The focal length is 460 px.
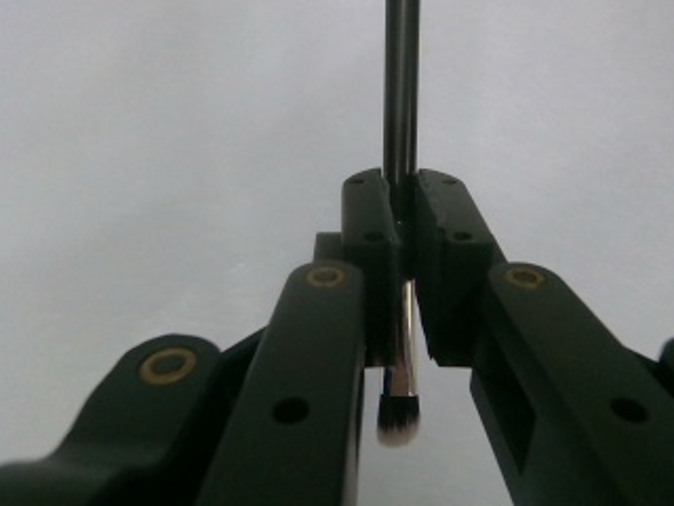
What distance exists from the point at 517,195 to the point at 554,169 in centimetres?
2.0

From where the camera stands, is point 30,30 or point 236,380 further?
point 30,30

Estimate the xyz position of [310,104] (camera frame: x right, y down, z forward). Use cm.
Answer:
(-1.0, -5.6, 17.1)

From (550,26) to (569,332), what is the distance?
16.8 cm

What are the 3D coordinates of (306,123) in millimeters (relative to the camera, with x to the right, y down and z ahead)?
(-11, -48, 171)

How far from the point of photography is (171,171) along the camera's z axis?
165 mm

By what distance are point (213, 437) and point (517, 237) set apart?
0.143m

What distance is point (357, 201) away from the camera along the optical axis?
10.2cm

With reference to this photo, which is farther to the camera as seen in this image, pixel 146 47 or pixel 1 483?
pixel 146 47

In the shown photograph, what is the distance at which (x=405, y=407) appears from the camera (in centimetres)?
9.9

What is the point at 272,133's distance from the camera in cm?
16.9

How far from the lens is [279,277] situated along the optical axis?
0.164 m

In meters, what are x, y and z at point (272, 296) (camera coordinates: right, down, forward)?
(-0.022, 0.015, 0.163)

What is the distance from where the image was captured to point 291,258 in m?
0.165

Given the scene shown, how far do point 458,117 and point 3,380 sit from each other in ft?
0.597

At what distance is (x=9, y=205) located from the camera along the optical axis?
159 millimetres

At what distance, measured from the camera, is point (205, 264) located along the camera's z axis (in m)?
0.162

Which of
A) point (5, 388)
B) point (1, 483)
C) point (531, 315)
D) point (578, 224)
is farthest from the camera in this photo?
point (578, 224)

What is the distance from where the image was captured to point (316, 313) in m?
0.071

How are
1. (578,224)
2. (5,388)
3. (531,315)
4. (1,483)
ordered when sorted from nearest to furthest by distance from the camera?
(1,483), (531,315), (5,388), (578,224)

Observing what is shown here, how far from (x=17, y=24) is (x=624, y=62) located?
0.233 meters

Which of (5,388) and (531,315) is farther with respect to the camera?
(5,388)

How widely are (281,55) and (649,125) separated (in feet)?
0.504
